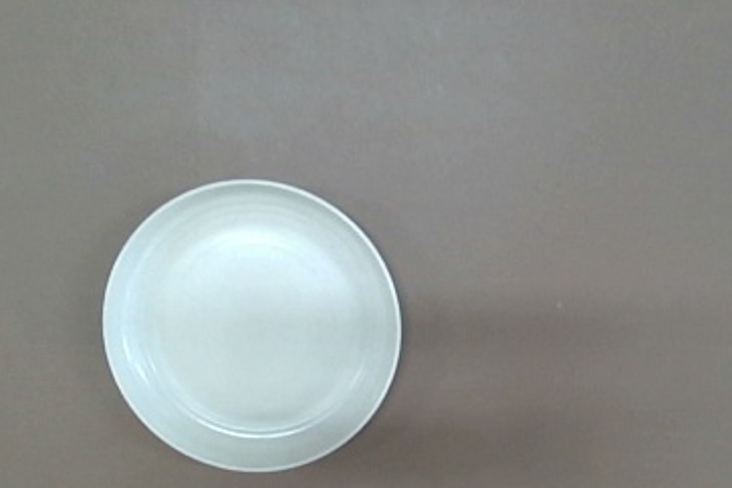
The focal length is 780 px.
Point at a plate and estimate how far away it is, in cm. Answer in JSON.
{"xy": [251, 317], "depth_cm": 53.8}
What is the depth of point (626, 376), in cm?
55.0
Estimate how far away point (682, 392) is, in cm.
55.2
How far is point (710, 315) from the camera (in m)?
0.542
